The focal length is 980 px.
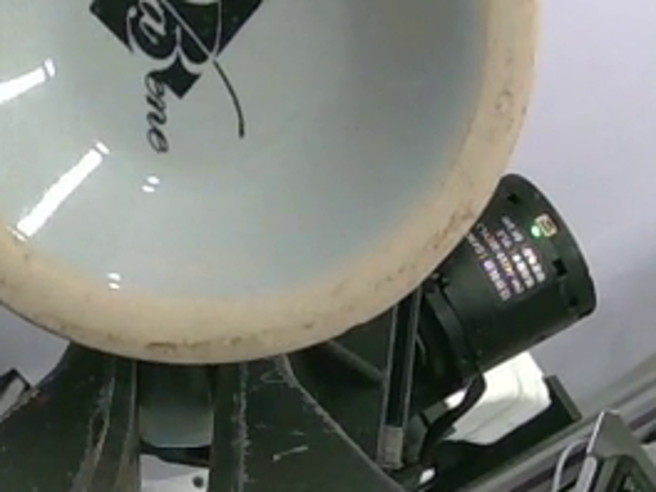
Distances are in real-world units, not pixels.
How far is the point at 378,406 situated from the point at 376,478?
0.501 ft

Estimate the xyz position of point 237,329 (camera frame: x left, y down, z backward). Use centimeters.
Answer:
(1.0, 0.9, -10.2)

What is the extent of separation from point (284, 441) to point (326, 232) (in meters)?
0.025

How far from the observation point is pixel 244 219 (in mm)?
107

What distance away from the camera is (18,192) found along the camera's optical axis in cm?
9.9

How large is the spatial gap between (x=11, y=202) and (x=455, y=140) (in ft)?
0.152

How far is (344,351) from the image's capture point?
0.232 metres

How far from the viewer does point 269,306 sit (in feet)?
0.335

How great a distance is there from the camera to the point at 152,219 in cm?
10.5

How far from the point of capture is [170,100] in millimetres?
105

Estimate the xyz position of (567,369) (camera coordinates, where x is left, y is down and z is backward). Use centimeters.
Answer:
(-19.8, 10.2, -84.0)

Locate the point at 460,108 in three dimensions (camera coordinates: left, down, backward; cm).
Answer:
(-1.3, -1.4, -10.0)

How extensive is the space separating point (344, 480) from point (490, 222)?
25.0cm

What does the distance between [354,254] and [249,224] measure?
0.48 inches

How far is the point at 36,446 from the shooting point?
86 millimetres

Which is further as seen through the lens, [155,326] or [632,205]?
[632,205]

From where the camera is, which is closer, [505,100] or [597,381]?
[505,100]

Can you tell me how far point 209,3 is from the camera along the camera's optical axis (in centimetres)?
10.3

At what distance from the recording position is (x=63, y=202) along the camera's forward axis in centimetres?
10.1

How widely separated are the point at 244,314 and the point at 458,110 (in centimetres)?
3.0
